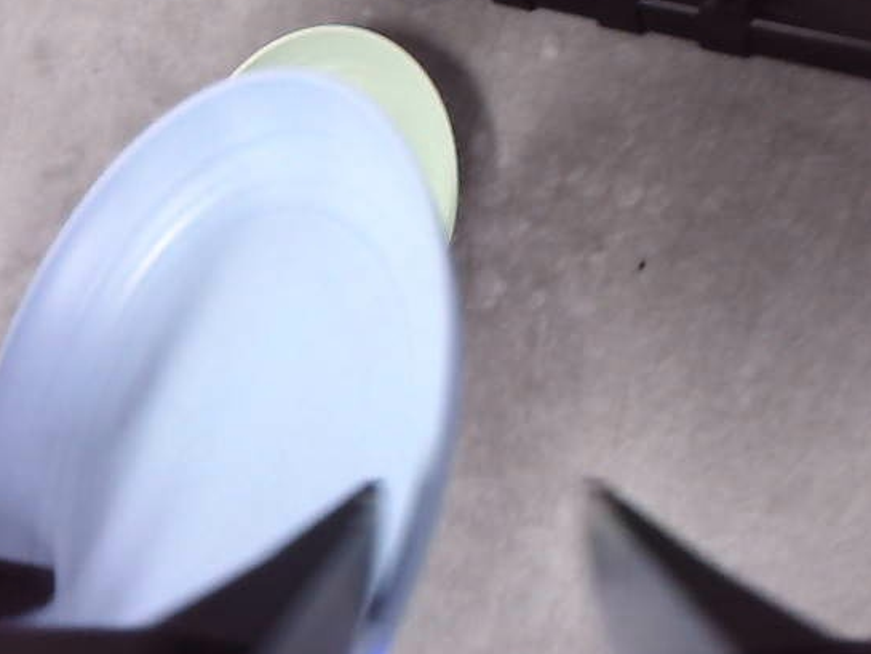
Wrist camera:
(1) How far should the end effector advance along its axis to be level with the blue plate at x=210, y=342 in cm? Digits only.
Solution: 8.8
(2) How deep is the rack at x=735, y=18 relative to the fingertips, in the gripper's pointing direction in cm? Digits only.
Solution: 24.0
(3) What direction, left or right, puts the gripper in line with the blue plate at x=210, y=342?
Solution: left
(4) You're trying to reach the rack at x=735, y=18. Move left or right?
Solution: right
